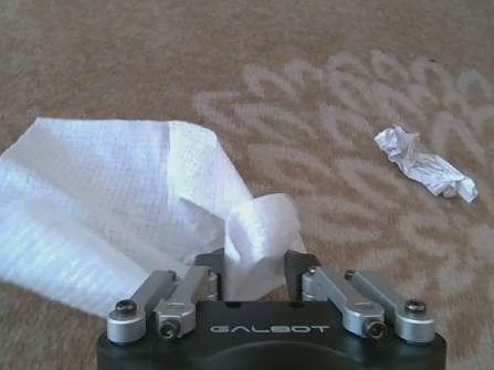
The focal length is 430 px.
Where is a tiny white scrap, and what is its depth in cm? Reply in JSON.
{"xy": [424, 165], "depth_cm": 30.1}
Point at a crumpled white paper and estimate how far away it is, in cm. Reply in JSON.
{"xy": [123, 205], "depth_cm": 23.4}
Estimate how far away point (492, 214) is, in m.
0.288
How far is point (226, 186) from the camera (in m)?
0.233
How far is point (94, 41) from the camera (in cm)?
36.1
